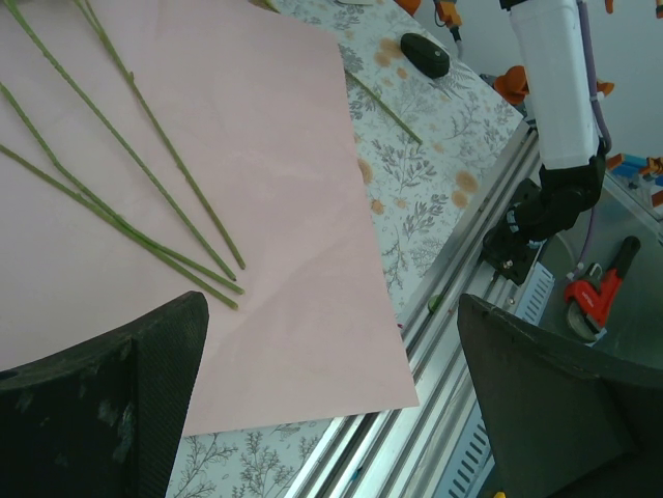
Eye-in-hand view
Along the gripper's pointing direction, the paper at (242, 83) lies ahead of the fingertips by 41.4 centimeters.
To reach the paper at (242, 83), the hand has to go left.
